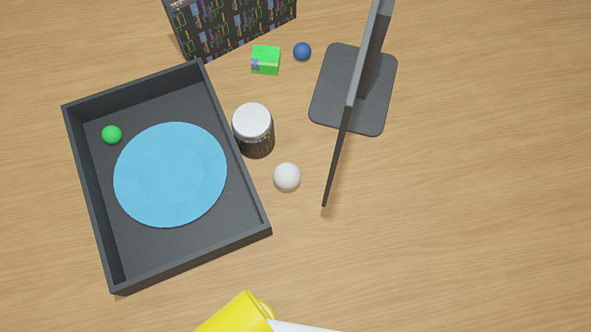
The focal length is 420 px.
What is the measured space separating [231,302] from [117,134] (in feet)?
1.87

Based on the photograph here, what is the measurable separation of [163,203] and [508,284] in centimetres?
69.5

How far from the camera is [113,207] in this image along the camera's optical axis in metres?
0.86

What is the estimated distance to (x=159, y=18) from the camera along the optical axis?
1.03 m

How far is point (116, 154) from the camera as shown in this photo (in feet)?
2.95

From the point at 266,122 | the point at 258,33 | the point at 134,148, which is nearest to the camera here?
the point at 266,122

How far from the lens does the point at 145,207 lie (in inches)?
33.32

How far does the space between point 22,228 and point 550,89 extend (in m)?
1.17

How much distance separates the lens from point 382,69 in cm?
97.1

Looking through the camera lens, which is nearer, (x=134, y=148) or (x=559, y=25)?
(x=134, y=148)

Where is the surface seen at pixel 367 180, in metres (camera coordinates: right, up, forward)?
(0.150, -0.031, 0.884)

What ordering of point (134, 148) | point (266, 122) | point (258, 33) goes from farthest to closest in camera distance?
point (258, 33)
point (134, 148)
point (266, 122)

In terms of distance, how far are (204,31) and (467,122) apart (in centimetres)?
60.4

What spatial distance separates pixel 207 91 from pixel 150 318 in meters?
0.49

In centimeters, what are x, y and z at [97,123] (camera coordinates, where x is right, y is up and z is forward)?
(-43.3, 9.3, 92.4)

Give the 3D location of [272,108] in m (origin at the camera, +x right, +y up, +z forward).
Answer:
(-0.052, 0.129, 0.944)

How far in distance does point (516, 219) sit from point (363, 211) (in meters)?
0.31

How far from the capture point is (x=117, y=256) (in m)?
0.81

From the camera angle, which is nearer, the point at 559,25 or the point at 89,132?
the point at 89,132

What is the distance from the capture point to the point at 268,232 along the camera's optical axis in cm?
81.1

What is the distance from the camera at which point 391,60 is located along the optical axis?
0.98 metres

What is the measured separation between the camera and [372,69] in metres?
0.83
